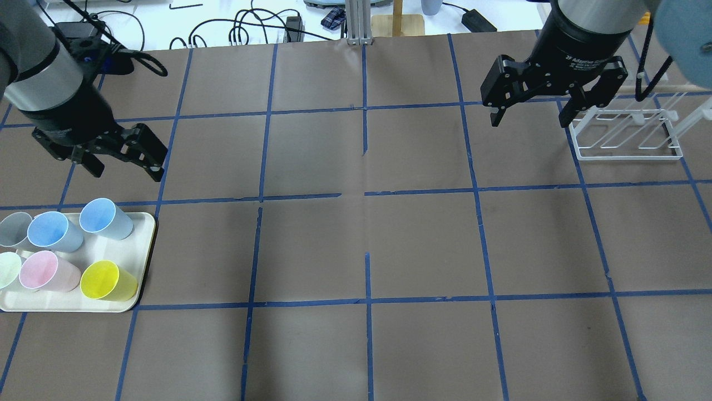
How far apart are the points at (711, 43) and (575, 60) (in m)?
0.174
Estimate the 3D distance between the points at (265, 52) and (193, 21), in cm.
36.5
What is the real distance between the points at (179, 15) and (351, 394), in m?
1.258
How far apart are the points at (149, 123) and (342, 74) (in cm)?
51.5
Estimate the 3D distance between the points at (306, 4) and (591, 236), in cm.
105.3
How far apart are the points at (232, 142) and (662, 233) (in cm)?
97.9
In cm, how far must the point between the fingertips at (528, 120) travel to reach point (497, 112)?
5.7
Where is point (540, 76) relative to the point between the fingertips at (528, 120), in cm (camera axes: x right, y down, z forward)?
-2.6, -3.1, -9.0
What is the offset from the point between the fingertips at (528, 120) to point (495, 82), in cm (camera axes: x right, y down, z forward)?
-7.2, -2.8, -7.8
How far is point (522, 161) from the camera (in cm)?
89.7
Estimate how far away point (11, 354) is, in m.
0.778
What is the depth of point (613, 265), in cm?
79.1
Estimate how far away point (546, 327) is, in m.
0.746
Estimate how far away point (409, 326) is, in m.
0.761
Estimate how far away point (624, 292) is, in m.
0.767
